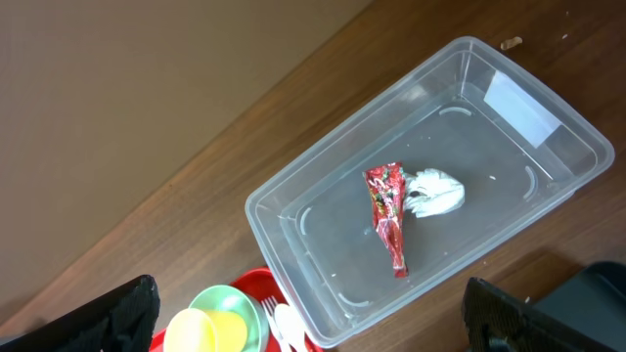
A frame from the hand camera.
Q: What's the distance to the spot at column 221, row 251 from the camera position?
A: approx. 485 mm
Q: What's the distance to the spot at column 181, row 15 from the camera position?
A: approx. 365 mm
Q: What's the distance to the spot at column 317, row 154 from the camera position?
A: approx. 369 mm
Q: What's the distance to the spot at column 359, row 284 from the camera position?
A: approx. 396 mm
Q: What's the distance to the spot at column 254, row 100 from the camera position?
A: approx. 535 mm
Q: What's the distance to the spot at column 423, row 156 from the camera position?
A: approx. 413 mm
